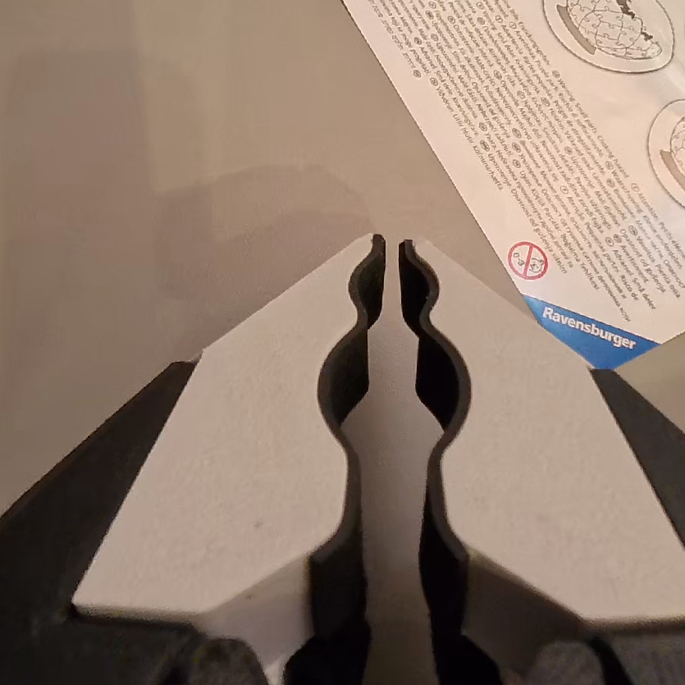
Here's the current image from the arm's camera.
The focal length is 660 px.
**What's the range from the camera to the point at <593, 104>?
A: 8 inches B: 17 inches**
A: 8 inches

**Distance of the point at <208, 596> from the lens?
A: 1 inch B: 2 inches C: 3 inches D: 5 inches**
C: 3 inches

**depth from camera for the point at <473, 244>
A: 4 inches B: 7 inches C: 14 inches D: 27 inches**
B: 7 inches

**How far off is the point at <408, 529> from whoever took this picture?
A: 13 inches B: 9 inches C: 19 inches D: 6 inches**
D: 6 inches

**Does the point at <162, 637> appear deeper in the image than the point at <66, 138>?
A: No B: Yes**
A: No

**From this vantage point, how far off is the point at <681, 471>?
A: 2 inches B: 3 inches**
B: 3 inches

